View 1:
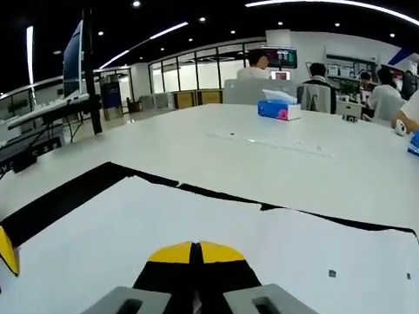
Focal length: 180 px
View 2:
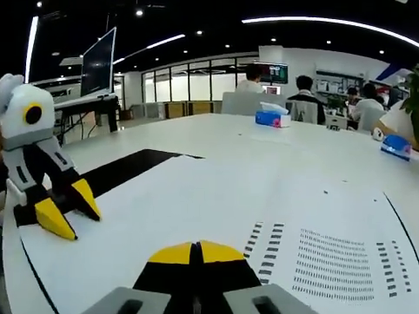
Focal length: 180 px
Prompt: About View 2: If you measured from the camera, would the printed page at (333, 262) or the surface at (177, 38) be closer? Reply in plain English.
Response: The printed page at (333, 262).

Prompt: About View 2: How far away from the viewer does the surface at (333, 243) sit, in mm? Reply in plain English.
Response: I'd say 115 mm.

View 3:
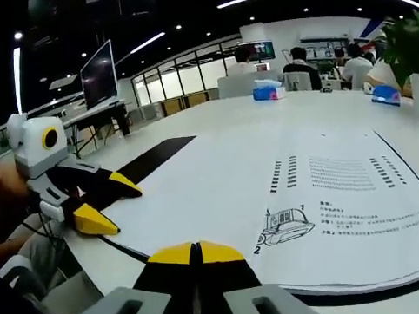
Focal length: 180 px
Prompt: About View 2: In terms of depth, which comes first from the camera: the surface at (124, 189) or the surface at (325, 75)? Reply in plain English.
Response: The surface at (124, 189) sits closer.

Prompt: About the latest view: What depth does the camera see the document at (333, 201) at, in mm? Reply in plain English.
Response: Around 124 mm.

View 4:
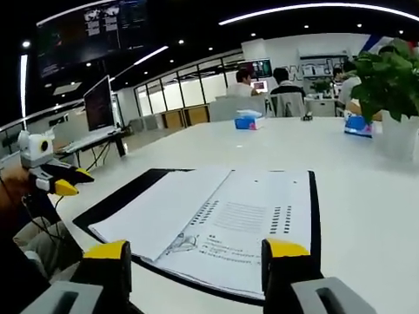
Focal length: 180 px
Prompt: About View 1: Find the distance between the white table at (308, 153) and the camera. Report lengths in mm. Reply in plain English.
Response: Maybe 297 mm.

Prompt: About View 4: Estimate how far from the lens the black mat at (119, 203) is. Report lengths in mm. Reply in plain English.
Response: Somewhere near 392 mm.

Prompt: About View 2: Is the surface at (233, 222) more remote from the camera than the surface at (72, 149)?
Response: nope

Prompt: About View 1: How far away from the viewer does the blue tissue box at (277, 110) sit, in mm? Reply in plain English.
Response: Approximately 582 mm.

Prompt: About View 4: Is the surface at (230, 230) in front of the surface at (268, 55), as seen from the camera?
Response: yep

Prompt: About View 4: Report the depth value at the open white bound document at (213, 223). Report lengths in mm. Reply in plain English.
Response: Depth: 268 mm.

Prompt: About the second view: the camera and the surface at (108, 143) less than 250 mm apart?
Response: nope

